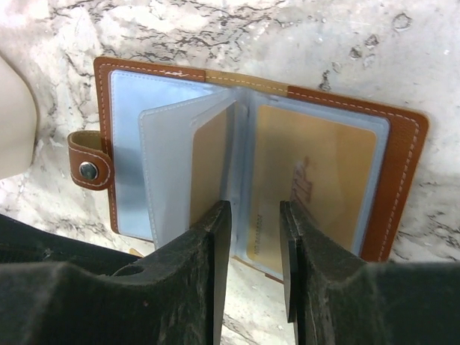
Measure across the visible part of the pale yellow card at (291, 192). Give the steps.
Real span ≈ 5.3 cm
Endpoints: (252, 184), (361, 207)
Span in the image = √((361 - 252)² + (207 - 184)²) = 111 px
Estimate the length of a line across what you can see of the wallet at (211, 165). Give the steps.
Real span ≈ 16.6 cm
Endpoints: (69, 135), (403, 206)
Span in the image = √((403 - 69)² + (206 - 135)²) = 341 px
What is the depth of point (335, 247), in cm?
9.0
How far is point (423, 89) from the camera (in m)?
0.118
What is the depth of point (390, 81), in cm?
12.2
